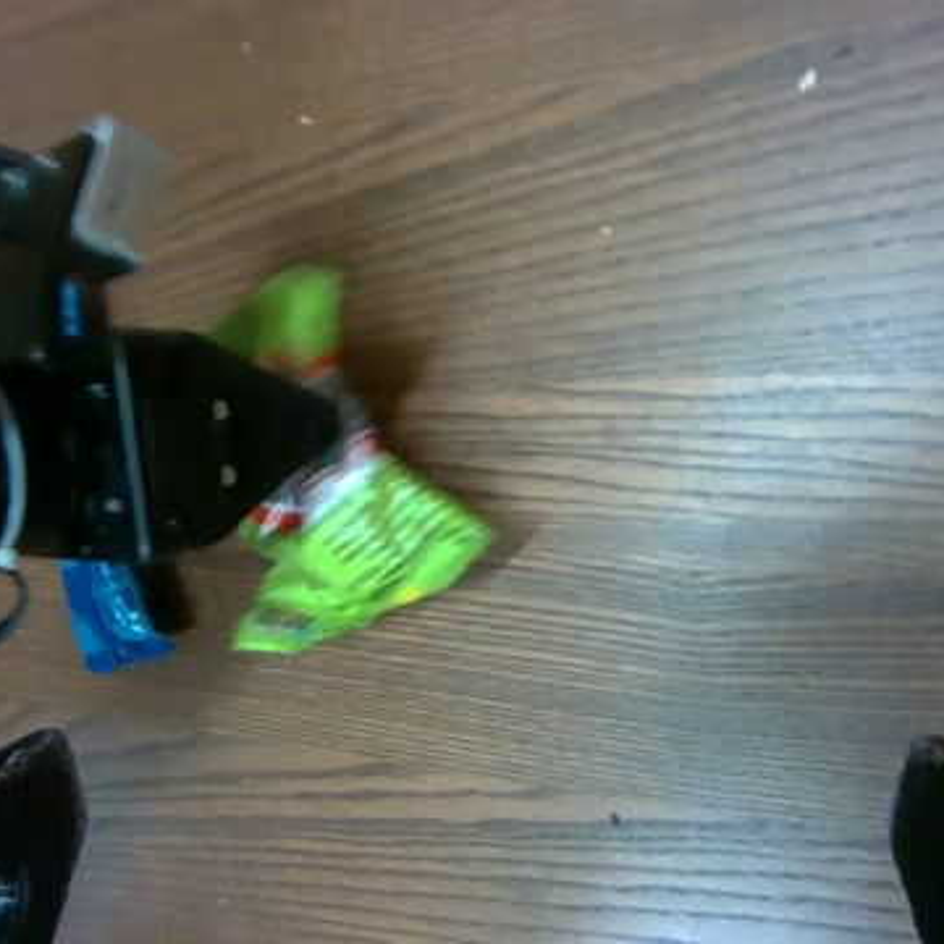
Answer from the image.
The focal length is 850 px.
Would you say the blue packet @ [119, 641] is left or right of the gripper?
Looks like left.
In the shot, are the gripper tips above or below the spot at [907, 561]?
The gripper tips appear below the spot at [907, 561] in the shot.
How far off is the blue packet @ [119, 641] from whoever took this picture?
413 mm.
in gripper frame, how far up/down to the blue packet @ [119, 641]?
Move the gripper 177 mm down.
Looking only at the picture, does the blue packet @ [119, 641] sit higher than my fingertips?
Yes.
